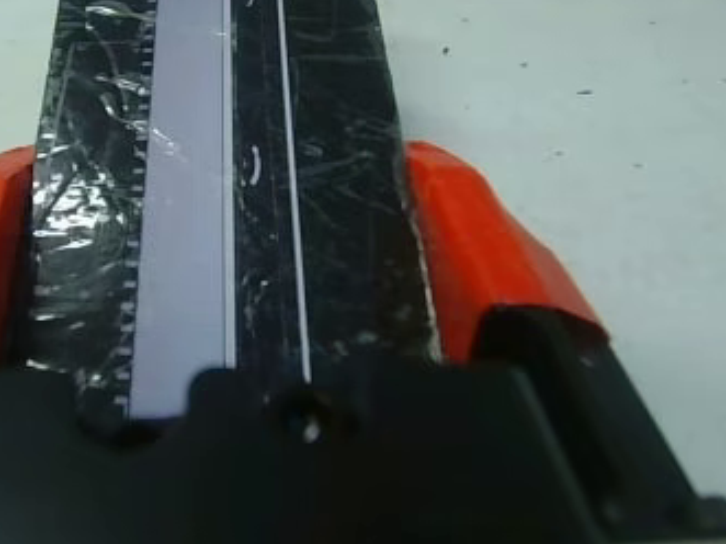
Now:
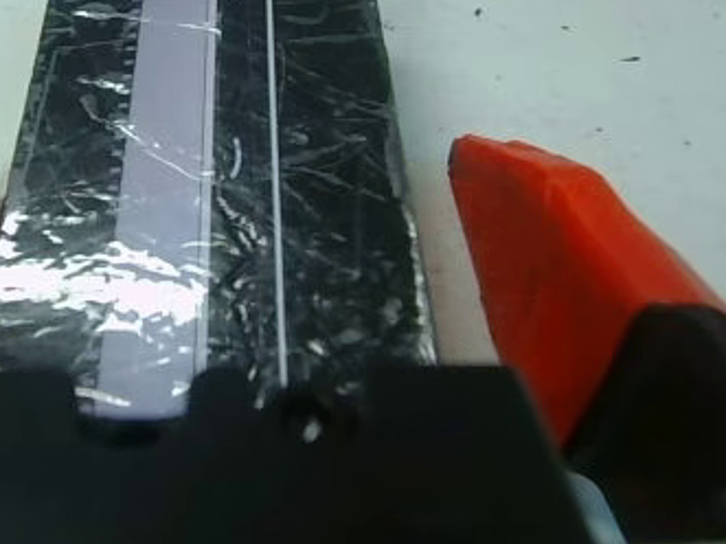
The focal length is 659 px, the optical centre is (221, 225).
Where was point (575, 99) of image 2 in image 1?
[537, 127]
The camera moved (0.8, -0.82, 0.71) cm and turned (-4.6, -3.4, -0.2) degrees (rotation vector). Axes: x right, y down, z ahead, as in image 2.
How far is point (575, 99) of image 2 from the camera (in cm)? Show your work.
Match in image 1: (537, 127)
Lens distortion: small
Without the rotation = (537, 127) rotated by (4.6, 3.4, 0.2) degrees = (592, 69)
Disparity in y = 69 - 99 = -30 px
Pixels from centre = 69 - 225 = -156 px
Depth = (focal length × move down - pixels from centre × move ahead) / disparity = (659 × (-0.82) - (-156) × 0.71) / (-30) = (-540.38 - (-110.76)) / (-30) = -429.62 / (-30) = 14.3 cm
